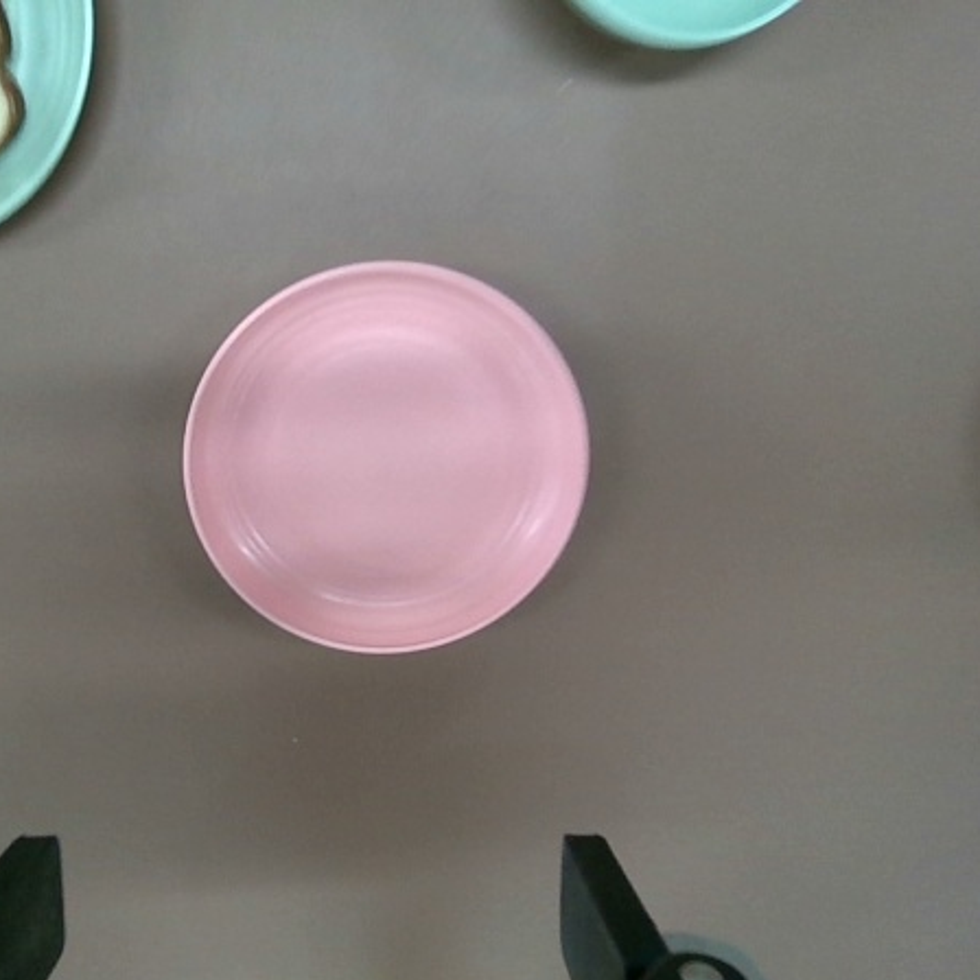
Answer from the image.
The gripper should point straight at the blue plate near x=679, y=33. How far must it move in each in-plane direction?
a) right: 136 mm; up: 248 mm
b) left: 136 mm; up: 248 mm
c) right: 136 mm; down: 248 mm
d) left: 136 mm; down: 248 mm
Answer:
a)
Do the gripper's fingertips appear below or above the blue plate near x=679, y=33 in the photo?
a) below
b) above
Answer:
a)
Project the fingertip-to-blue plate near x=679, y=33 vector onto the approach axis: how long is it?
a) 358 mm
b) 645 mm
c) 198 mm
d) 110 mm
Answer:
c)
